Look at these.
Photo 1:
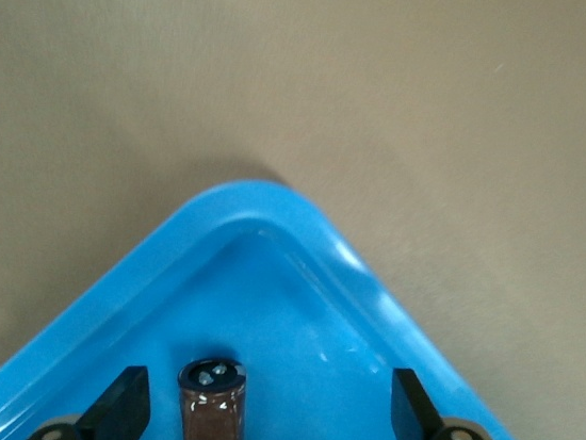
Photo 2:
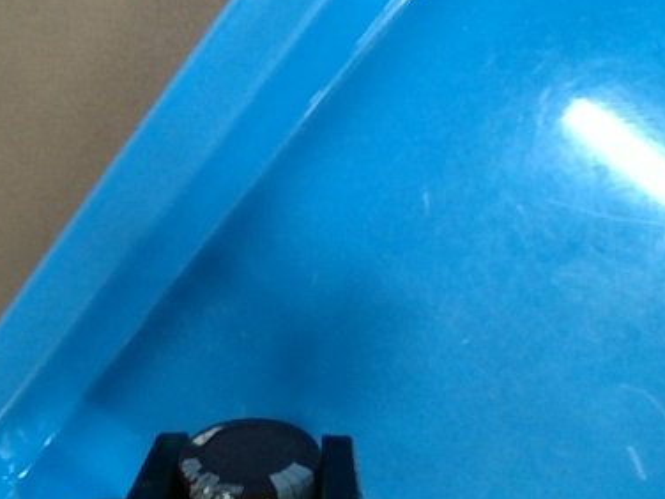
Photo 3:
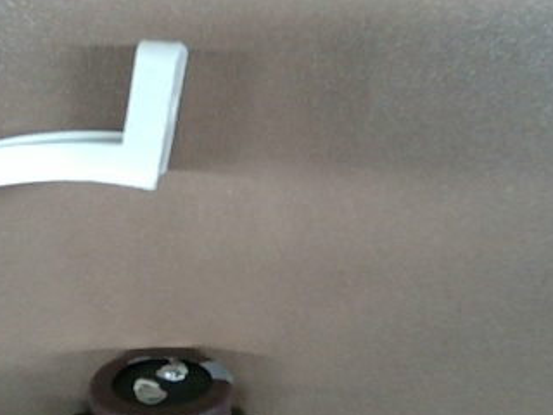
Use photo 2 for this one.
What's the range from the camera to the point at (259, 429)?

15.0 centimeters

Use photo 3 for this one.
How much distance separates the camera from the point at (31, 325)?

14.7 centimeters

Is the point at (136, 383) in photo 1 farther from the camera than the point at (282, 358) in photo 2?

no

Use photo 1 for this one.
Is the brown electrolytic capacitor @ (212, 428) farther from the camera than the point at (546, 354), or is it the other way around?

the point at (546, 354)

